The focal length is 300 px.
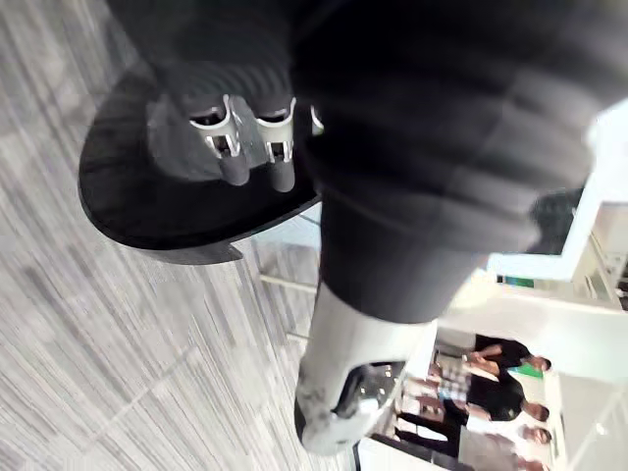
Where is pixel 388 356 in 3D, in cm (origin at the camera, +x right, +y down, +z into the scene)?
(2.1, 3.4, 9.0)

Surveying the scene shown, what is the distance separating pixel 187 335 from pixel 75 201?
436mm

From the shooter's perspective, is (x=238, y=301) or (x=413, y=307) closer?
(x=413, y=307)

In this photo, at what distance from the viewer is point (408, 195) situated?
5.7 cm

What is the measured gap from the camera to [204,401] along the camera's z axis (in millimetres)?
890

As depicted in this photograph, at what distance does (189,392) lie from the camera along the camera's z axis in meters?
0.85

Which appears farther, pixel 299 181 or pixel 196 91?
pixel 299 181

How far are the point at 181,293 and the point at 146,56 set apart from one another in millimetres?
801

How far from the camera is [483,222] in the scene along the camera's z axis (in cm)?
6.0

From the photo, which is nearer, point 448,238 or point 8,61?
point 448,238

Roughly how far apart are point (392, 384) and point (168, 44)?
4.31 inches

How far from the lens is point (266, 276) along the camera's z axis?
986 mm

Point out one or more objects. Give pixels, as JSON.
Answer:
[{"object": "dark door", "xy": [147, 206]}]

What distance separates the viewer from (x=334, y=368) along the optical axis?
0.10 m

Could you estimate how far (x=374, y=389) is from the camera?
0.10 m

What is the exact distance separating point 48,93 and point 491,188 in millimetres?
682

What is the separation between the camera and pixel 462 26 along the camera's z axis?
0.138 ft

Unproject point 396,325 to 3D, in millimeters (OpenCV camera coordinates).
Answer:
(22, 23, 86)
